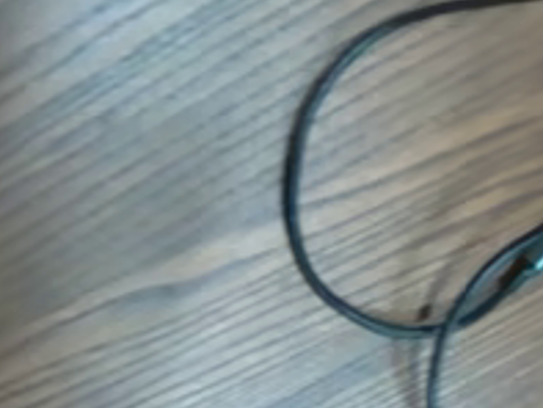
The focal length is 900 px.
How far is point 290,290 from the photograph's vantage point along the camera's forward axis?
1.201ft

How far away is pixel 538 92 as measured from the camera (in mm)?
378

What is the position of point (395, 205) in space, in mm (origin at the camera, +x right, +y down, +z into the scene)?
(52, 0, 371)

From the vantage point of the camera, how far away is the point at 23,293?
13.50 inches

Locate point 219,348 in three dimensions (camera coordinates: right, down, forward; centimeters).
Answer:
(-1.9, 5.7, 36.3)

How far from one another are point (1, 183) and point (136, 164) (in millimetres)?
48

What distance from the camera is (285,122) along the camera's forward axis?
0.35 m

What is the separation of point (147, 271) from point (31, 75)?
0.275ft

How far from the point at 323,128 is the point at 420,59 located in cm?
5.0

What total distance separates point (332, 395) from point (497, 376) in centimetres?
7.7

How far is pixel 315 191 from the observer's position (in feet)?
1.19

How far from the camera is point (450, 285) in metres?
0.38

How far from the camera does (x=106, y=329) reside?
0.35 m

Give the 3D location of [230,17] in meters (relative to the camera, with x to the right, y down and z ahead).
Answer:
(-0.015, -0.071, 0.345)

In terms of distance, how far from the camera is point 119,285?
1.149ft

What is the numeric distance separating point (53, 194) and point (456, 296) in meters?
0.17

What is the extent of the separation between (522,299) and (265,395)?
120mm

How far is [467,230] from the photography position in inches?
14.97
